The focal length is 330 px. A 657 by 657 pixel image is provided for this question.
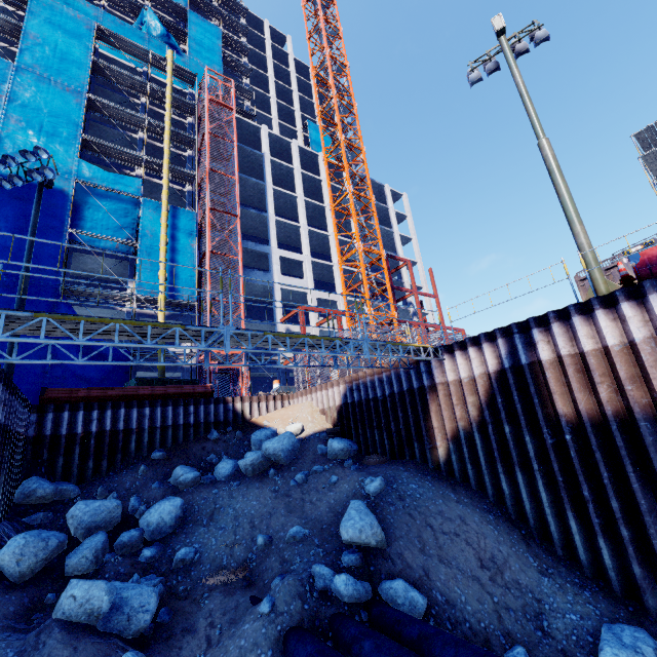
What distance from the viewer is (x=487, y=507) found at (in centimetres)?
959

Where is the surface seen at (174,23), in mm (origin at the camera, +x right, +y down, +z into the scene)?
(-18695, -36955, 39750)

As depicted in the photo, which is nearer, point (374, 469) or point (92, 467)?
point (374, 469)

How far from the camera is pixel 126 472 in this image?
13.9 metres

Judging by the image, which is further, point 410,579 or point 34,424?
point 34,424

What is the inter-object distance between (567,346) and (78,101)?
112 ft

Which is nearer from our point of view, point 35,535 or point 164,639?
point 164,639

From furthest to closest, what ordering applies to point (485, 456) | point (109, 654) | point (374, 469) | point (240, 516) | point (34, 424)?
point (34, 424), point (374, 469), point (240, 516), point (485, 456), point (109, 654)

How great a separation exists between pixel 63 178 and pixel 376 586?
28.7m

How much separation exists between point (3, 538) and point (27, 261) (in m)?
11.2

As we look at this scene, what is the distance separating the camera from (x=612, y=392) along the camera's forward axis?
7.83 m

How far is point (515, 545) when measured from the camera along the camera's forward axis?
28.1 ft

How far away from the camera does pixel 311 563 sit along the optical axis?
27.0 ft

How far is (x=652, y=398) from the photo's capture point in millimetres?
7277

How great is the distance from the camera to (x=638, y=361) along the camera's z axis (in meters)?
7.51

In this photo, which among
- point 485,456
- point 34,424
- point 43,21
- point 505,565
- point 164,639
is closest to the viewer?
point 164,639

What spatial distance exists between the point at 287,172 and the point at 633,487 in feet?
134

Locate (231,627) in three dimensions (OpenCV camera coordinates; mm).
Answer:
(-2117, 6530, 7168)

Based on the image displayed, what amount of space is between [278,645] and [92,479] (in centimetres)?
1141

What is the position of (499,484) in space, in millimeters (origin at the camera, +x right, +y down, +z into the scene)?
(5085, 4627, 9773)

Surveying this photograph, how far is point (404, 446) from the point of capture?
1255cm

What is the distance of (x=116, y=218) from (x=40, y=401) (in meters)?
15.4

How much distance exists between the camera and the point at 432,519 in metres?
9.40
